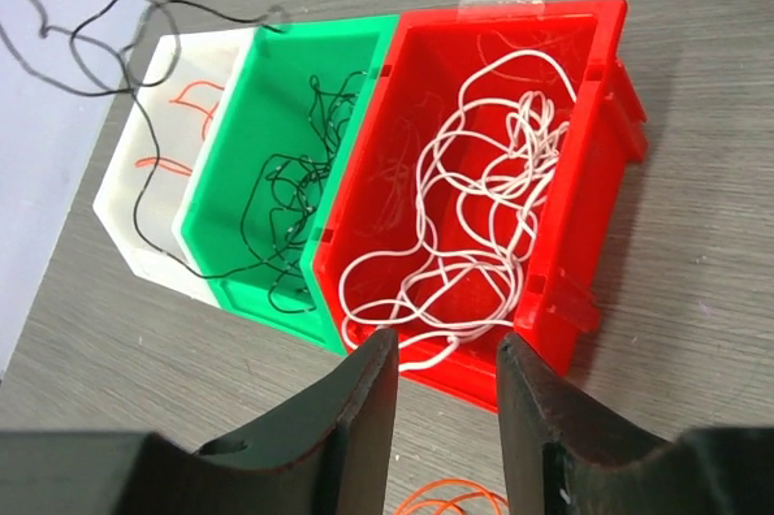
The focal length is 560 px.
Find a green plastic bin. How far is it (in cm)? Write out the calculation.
Location: (264, 197)
Edges: (258, 320), (305, 24)
Size in pixels = √((305 - 258)² + (320 - 24)²) = 300 px
True size ≈ 18.1 cm
Depth = focal length · true size / size in pixels = 560 · 18.1 / 300 = 33.8 cm
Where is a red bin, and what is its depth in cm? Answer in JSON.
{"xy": [448, 40], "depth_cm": 28.0}
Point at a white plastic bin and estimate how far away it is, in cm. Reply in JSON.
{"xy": [215, 51], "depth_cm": 39.4}
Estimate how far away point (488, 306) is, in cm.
30.2
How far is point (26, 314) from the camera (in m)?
0.602
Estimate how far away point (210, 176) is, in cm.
34.1
